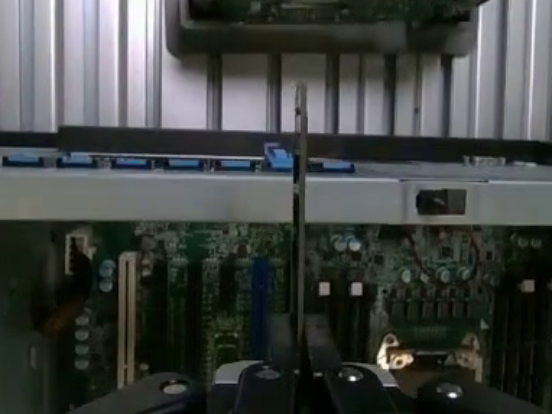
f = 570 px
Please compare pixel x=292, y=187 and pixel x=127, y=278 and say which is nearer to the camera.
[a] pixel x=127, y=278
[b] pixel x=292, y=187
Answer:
[b] pixel x=292, y=187
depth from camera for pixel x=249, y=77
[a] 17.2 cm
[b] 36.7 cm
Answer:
[b] 36.7 cm
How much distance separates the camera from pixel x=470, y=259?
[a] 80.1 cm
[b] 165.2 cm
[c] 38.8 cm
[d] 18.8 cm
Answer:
[c] 38.8 cm
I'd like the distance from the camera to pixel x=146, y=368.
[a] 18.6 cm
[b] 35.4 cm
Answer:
[b] 35.4 cm
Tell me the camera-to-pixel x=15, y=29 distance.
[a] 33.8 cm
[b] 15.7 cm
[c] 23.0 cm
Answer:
[a] 33.8 cm
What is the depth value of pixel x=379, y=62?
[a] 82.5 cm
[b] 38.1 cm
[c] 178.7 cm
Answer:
[b] 38.1 cm
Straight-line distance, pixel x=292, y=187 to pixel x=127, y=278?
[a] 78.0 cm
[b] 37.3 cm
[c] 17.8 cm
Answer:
[c] 17.8 cm
